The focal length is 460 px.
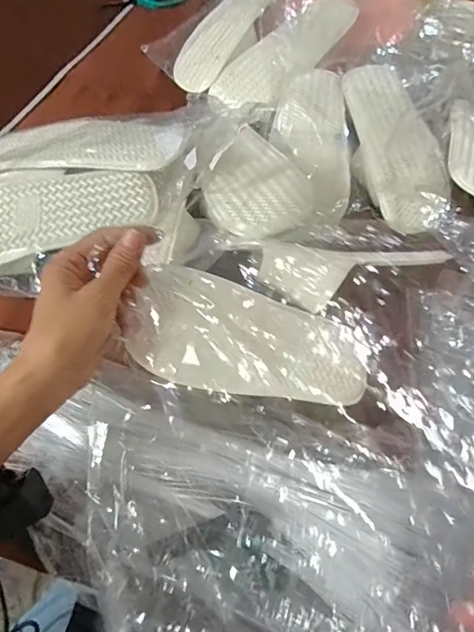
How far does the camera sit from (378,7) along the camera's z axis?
60.4 centimetres

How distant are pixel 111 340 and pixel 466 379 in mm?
317

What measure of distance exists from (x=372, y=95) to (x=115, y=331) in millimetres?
462

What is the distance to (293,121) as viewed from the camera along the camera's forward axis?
0.553 metres

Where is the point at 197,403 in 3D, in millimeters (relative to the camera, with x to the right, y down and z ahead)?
(-34, 74, 386)

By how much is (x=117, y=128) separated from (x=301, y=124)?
8.64 inches

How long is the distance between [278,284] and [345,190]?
0.606 feet

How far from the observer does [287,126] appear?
54.8cm

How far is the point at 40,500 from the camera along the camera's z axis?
35.2 centimetres

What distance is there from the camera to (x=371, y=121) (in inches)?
22.07

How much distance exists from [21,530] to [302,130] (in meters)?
0.496

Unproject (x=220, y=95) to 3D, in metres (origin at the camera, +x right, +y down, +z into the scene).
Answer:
(-0.024, -0.314, 0.640)

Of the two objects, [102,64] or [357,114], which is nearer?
[357,114]

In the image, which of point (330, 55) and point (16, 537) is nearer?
point (16, 537)

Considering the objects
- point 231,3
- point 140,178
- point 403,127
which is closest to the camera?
point 140,178

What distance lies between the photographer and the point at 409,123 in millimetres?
566

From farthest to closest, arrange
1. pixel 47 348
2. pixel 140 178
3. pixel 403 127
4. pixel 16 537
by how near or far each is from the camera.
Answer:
pixel 403 127
pixel 140 178
pixel 16 537
pixel 47 348

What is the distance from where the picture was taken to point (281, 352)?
39.6 cm

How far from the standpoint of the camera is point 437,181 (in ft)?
1.793

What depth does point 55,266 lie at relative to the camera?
307mm

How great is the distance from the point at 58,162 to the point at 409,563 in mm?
502

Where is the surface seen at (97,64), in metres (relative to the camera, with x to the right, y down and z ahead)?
(-0.217, -0.389, 0.694)
